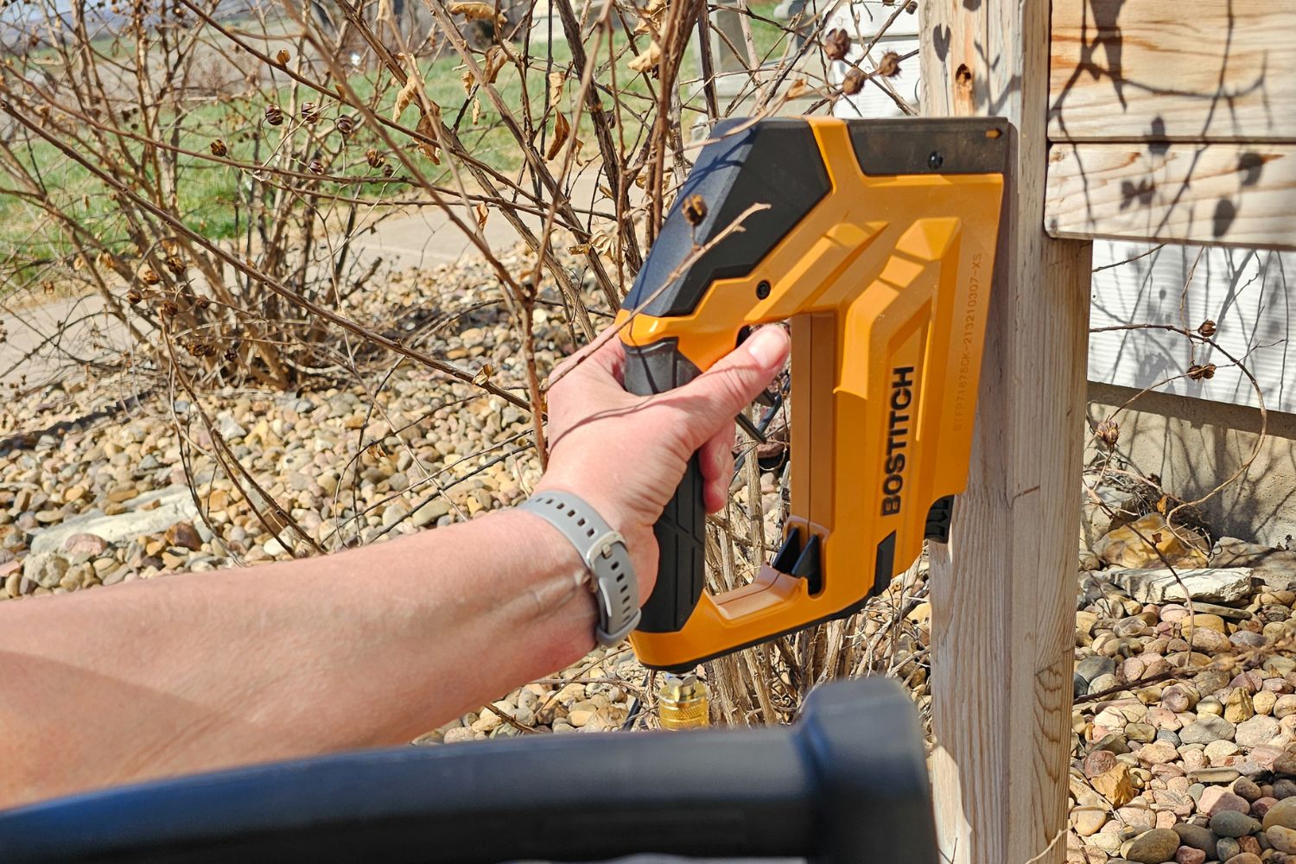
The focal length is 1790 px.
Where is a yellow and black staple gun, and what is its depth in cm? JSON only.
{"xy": [852, 352], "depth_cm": 85.4}
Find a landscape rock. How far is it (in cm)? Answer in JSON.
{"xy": [123, 522], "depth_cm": 206.3}
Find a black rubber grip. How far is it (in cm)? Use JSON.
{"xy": [679, 508], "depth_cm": 86.7}
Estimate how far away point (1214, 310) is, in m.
1.539
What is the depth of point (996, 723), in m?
0.919
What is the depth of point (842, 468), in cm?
88.0
